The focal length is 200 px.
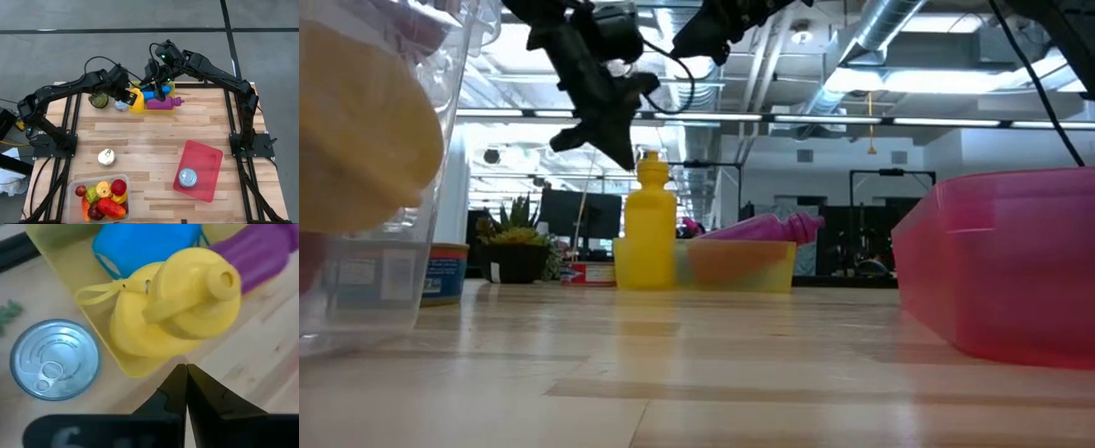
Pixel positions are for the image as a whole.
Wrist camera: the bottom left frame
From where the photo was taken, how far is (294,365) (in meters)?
0.332

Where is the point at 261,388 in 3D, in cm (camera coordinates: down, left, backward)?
(8.7, -18.5, -31.2)

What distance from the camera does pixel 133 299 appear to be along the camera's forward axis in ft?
0.447

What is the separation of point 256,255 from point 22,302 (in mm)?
268

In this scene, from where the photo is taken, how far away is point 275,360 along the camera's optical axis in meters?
0.323

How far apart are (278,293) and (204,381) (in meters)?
0.344

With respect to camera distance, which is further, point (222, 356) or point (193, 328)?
point (222, 356)

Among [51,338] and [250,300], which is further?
[250,300]

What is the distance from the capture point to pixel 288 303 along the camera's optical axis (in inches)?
13.43

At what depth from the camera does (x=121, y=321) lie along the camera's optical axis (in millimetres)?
145

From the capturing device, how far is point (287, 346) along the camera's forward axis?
332mm

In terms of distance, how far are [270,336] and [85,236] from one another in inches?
12.55

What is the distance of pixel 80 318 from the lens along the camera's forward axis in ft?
0.843

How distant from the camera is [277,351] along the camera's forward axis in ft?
1.069

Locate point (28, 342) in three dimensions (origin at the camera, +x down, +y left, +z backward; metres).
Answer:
(0.007, 0.121, -0.215)

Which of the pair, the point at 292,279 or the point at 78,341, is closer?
the point at 78,341

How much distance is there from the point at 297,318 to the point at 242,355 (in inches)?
5.60

